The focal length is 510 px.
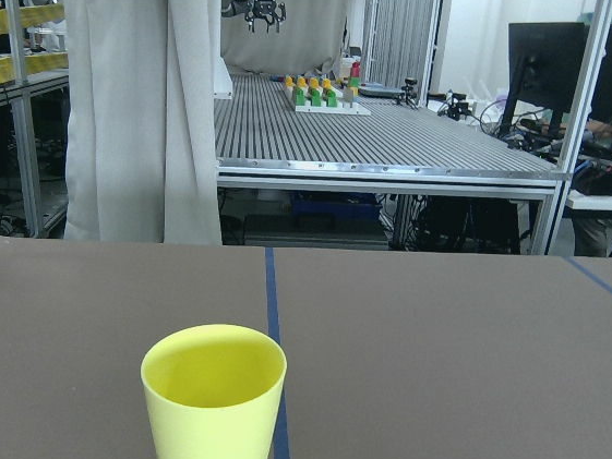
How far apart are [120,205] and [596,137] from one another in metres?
1.42

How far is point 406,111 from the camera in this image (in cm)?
219.2

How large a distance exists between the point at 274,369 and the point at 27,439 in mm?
176

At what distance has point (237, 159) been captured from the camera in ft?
3.92

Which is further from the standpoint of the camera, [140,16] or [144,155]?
[144,155]

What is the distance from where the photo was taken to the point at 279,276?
0.58m

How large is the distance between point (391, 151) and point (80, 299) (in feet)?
3.48

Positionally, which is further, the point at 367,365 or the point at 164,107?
the point at 164,107

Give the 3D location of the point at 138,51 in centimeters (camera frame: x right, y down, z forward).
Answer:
(-35.3, -37.4, 105.7)

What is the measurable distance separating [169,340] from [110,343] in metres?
0.17

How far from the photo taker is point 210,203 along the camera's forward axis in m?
1.14

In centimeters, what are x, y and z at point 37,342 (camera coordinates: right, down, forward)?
(-22.6, 9.6, 42.4)

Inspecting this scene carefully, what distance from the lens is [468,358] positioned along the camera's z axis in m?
0.46

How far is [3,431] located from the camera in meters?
0.33

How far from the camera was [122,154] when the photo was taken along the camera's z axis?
1.09m

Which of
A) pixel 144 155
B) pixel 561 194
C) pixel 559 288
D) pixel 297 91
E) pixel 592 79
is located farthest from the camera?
pixel 297 91

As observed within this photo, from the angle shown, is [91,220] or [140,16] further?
[91,220]

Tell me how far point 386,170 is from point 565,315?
0.74m

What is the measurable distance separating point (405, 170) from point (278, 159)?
312mm

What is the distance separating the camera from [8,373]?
0.39 m

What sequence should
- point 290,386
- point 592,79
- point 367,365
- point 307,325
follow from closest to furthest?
1. point 290,386
2. point 367,365
3. point 307,325
4. point 592,79

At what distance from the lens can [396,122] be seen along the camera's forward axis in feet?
6.29

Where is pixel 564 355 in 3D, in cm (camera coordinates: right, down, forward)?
(23.7, 11.6, 47.1)
